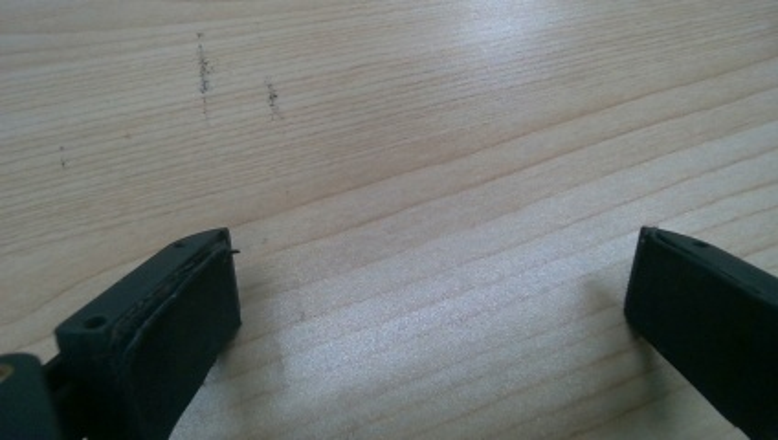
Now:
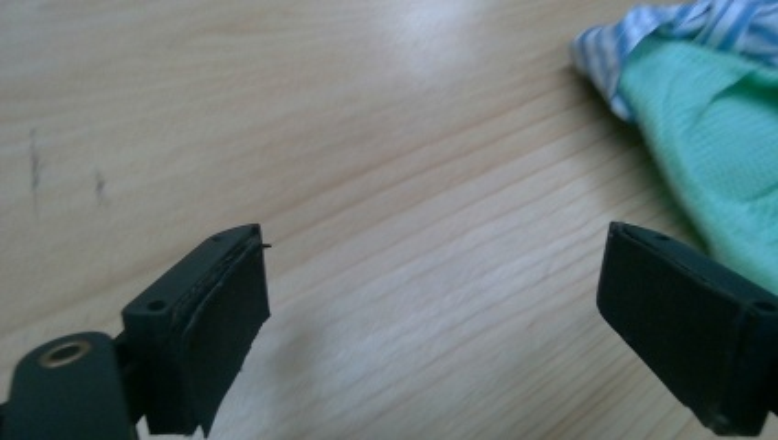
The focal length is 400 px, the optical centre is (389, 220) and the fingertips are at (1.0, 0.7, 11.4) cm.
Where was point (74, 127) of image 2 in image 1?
[242, 34]
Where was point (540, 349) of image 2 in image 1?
out of view
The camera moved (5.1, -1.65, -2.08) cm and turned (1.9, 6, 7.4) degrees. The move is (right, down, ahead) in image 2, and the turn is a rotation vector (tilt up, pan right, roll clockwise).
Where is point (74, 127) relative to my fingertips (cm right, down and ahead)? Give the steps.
Match in image 1: (242, 34)
Lens distortion: small
Without the rotation = (242, 34) rotated by (-1.9, -6, -7.4) degrees = (172, 65)
Parallax in x = 172 − 74 = 98 px
Pixels from centre = 172 − 389 = -217 px
Depth = (focal length × move right − pixels from centre × move ahead) / parallax = (400 × 5.1 − (-217) × (-2.08)) / 98 = (2040 − 451.36) / 98 = 1588.64 / 98 = 16.2 cm
Right of the camera = (x − centre x) × depth / focal length = (74 − 389) × 16.2 / 400 = -12.8 cm
Down from the camera = (y − centre y) × depth / focal length = (127 − 220) × 16.2 / 400 = -3.8 cm
From the fingertips = (right, down, depth) − fingertips = (-12.8, -3.8, 16.2) − (1.0, 0.7, 11.4) = (-13.8, -4.5, 4.8) cm
Between the fingers? no
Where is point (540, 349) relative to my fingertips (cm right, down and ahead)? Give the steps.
Match in image 1: out of view, so can't triangulate
Estimated depth ≈ 12.1 cm
Right of the camera = (x − centre x) × depth / focal length = (540 − 389) × 12.1 / 400 = 4.6 cm
Down from the camera = (y − centre y) × depth / focal length = (349 − 220) × 12.1 / 400 = 3.9 cm
From the fingertips = (right, down, depth) − fingertips = (4.6, 3.9, 12.1) − (1.0, 0.7, 11.4) = (3.6, 3.2, 0.7) cm
Between the fingers? no
